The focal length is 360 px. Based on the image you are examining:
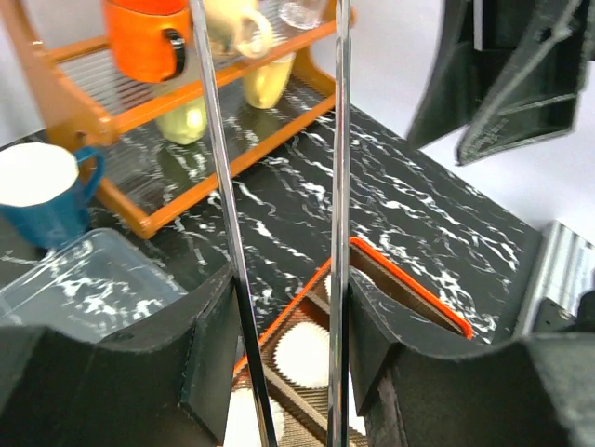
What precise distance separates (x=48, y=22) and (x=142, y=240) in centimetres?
28.4

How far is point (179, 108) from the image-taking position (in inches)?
18.36

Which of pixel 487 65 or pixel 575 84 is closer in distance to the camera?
pixel 575 84

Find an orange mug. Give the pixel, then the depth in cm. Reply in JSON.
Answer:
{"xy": [149, 37], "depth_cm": 36.6}

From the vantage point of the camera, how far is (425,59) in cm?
68.6

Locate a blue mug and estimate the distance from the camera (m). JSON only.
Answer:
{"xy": [37, 191], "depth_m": 0.352}

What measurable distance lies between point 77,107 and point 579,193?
0.816m

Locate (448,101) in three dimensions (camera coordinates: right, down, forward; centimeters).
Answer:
(11.0, -9.2, 26.5)

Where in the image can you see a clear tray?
(84, 289)

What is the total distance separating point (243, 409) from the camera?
36.4 cm

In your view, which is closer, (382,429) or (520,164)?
(382,429)

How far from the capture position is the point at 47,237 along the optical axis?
0.399m

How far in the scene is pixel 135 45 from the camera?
374mm

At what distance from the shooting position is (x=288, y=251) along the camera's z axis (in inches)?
20.51

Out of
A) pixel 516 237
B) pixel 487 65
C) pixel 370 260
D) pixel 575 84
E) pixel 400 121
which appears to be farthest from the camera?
pixel 400 121

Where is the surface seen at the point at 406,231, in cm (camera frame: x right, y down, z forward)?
(18.0, 0.8, 60.3)

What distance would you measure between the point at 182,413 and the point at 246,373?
0.342 m

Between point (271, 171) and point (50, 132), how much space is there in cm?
30.8

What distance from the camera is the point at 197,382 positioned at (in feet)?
0.271

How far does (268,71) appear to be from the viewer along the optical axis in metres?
0.572
